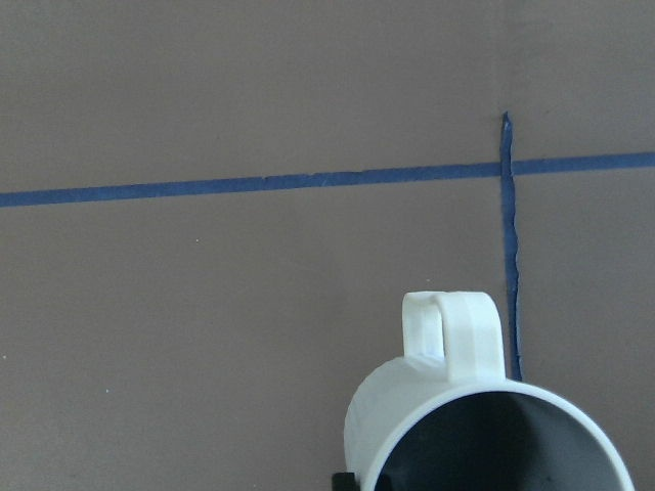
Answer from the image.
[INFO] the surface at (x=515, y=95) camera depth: 32.2 cm
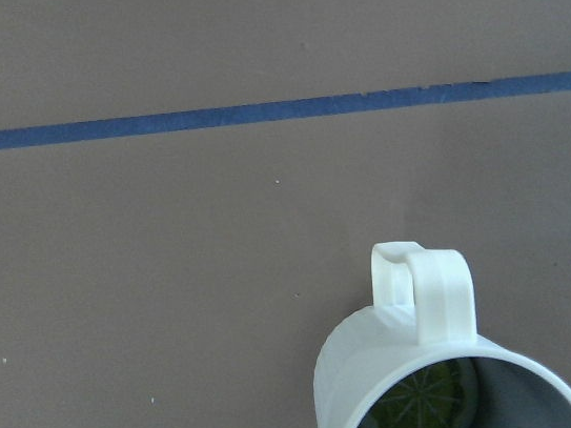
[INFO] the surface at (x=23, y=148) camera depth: 25.8 cm
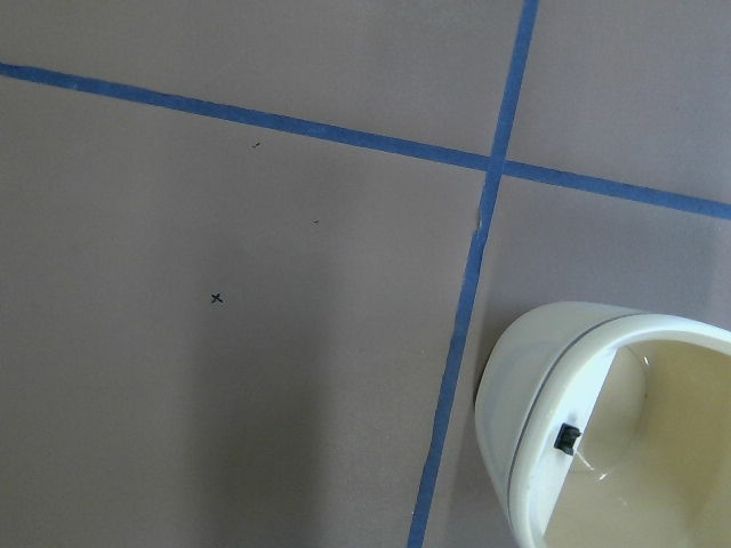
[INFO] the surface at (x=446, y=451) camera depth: 36.4 cm
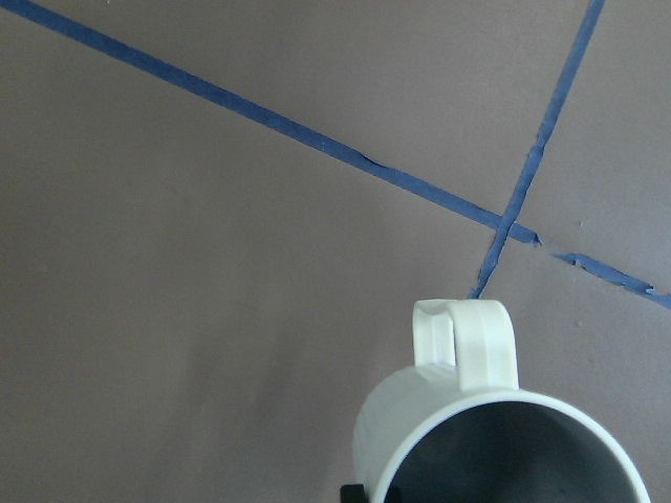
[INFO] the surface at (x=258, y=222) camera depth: 30.9 cm
